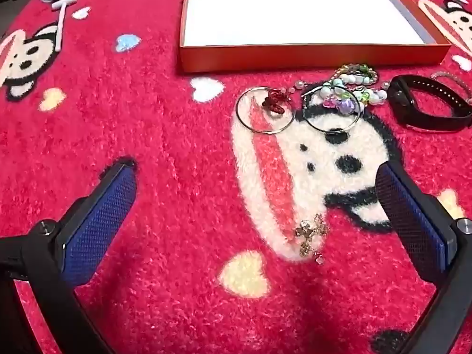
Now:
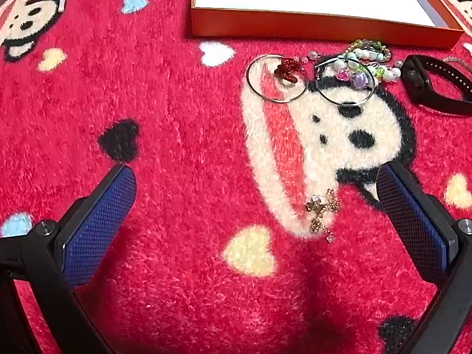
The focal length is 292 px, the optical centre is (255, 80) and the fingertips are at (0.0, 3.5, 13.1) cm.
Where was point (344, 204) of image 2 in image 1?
[332, 227]
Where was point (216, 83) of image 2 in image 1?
[207, 118]
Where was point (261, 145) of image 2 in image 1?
[251, 176]
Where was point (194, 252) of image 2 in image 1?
[193, 277]
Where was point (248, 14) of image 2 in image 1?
[236, 49]
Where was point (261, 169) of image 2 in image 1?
[252, 199]
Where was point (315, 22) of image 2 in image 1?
[301, 51]
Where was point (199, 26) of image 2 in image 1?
[189, 63]
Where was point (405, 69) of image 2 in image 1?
[392, 90]
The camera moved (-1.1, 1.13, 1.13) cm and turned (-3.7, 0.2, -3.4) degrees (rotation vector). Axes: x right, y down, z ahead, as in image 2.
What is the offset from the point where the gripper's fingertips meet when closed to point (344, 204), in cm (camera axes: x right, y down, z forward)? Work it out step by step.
Match in image 1: (332, 227)
Lens distortion: large, but it has little effect on this depth
With the camera's turn undone = (332, 227) rotated by (3.7, -0.2, 3.4) degrees = (321, 208)
Disparity in x = 321 - 344 = -23 px
Pixels from centre = 321 - 255 = 66 px
Depth = (focal length * move right - pixels from centre * move ahead) / disparity = (292 * (-1.1) - 66 * 1.13) / (-23) = (-321.2 - 74.58) / (-23) = -395.78 / (-23) = 17.2 cm
Right of the camera ~ 5.8 cm
Down from the camera ~ 8.1 cm
Offset = (right, down, depth) - fingertips = (5.8, 8.1, 17.2) - (0.0, 3.5, 13.1) = (5.8, 4.6, 4.1) cm
Would the fingertips close on that exact spot? no
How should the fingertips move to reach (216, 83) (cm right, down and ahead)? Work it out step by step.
Match in image 1: (207, 118)
Lens distortion: too large to triangulate
Depth by eye ~ 22.2 cm
Right of the camera = (x - centre x) * depth / focal length = (216 - 255) * 22.2 / 292 = -3.0 cm
Down from the camera = (y - centre y) * depth / focal length = (83 - 80) * 22.2 / 292 = 0.2 cm
Offset = (right, down, depth) - fingertips = (-3.0, 0.2, 22.2) - (0.0, 3.5, 13.1) = (-3.0, -3.3, 9.1) cm
Would the fingertips close on that exact spot? no
